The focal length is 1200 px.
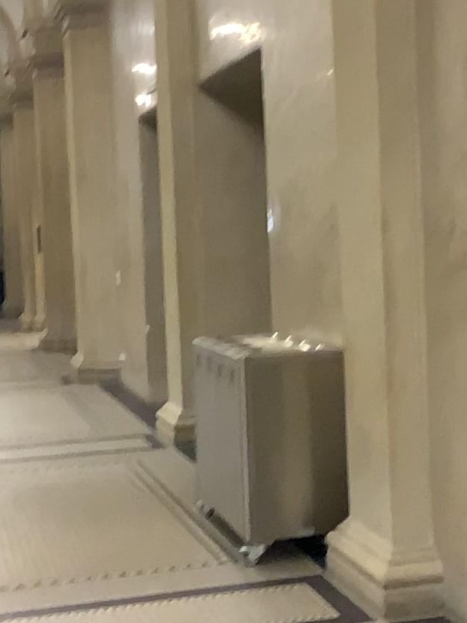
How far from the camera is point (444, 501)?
15.4 ft

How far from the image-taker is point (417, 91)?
190 inches

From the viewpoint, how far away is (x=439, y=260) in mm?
4634

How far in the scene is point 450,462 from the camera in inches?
182
